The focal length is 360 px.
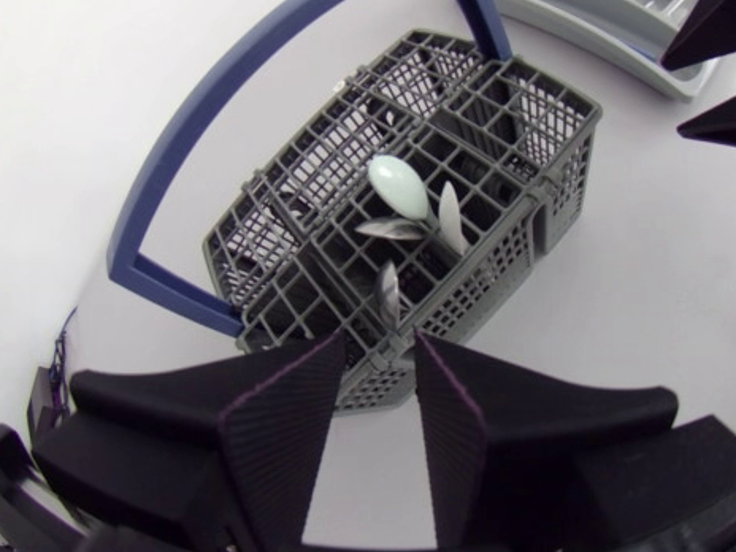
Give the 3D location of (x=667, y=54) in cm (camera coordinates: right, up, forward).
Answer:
(17.3, 12.6, 12.4)

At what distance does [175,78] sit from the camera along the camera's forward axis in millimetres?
491

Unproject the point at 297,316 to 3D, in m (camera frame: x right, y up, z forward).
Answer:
(-0.034, -0.020, 0.173)

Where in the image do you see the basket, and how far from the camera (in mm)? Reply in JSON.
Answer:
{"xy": [538, 176], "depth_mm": 140}

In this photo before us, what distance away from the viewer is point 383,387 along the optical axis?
20.8 centimetres

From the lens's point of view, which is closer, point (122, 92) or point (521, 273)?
point (521, 273)

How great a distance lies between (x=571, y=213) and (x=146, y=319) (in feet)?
1.730

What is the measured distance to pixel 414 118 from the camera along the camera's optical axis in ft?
0.578

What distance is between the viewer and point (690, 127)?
0.389 feet

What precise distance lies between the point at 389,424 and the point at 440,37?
0.916 feet

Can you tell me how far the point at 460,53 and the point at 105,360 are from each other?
0.663m

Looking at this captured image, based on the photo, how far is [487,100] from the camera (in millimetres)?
162

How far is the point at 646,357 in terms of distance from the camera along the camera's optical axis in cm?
19.0

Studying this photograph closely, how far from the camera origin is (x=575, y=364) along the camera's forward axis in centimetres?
21.4

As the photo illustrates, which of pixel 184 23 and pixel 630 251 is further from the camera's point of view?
pixel 184 23

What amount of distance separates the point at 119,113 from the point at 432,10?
532mm

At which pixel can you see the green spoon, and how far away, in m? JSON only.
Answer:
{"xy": [400, 187], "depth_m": 0.145}

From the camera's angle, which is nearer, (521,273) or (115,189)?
(521,273)

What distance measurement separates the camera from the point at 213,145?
1.627 ft
